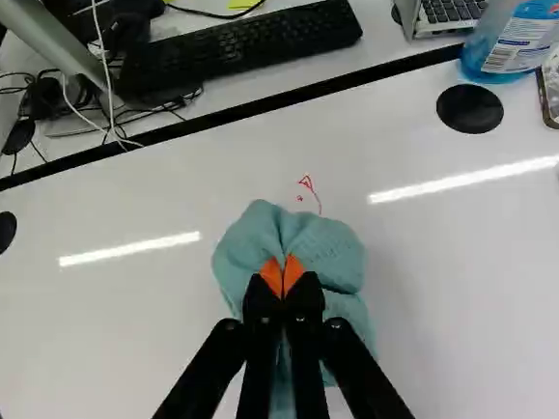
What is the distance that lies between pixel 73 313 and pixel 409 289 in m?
0.475

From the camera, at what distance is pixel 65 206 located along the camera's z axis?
16.13 inches

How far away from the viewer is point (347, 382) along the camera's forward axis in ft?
0.330

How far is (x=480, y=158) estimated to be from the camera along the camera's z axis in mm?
317

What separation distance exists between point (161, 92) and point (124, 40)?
17.2 cm

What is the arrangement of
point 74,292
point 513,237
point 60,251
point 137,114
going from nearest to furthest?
point 513,237
point 74,292
point 60,251
point 137,114

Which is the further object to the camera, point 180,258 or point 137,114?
point 137,114

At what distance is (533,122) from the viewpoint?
323mm

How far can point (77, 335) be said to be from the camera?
12.54 inches

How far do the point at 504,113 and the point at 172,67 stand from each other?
539mm

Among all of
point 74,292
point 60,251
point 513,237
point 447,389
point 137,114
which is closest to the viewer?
point 447,389

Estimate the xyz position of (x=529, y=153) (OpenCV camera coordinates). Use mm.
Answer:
(339, -77, 309)

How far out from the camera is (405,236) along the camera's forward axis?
11.66 inches

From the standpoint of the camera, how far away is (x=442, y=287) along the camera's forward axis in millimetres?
267

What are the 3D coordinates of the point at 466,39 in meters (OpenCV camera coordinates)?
(0.306, -0.278, 0.385)

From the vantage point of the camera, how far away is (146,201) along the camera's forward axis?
384 mm

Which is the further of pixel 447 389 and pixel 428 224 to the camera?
pixel 428 224

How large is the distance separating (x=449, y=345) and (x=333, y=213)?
20.1 cm

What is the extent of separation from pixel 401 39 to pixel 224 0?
38.3 cm

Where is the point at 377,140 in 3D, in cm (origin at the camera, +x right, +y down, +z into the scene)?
(14.8, -10.3, 35.4)

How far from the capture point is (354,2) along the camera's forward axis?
460mm

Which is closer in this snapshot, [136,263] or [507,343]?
[507,343]

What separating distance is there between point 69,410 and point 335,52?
2.231 feet
